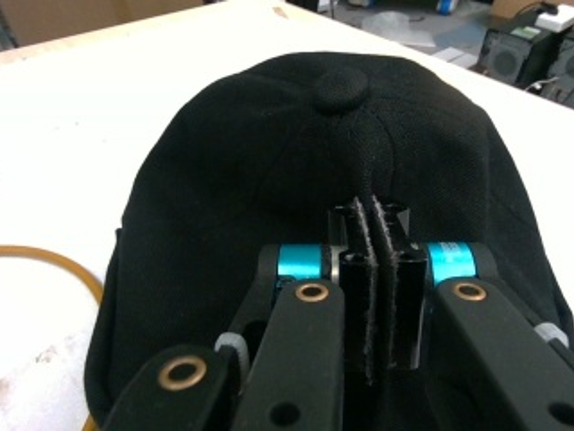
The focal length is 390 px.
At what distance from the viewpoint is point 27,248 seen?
21.2 centimetres

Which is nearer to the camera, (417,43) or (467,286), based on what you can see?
(467,286)

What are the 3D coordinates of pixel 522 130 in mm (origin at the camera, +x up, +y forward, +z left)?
(65, 279, -180)

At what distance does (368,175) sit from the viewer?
0.12 meters

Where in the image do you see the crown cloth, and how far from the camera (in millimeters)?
(368, 160), 116 millimeters

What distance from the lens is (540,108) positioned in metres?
0.30

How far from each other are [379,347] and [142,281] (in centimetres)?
9.9

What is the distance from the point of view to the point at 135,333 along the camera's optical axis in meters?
0.15

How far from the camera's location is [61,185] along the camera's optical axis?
24.7 centimetres

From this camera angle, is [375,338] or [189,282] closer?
[375,338]

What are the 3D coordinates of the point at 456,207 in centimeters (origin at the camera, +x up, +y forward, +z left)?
(0.3, 12.7, -5.7)

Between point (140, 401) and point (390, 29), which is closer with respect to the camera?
point (140, 401)

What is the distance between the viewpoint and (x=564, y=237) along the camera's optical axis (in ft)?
0.67

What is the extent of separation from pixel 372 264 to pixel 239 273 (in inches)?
2.58

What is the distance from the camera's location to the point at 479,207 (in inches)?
5.04

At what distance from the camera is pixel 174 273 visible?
14.8 centimetres

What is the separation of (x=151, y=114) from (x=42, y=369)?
0.20 m

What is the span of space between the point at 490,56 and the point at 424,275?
4.887 feet
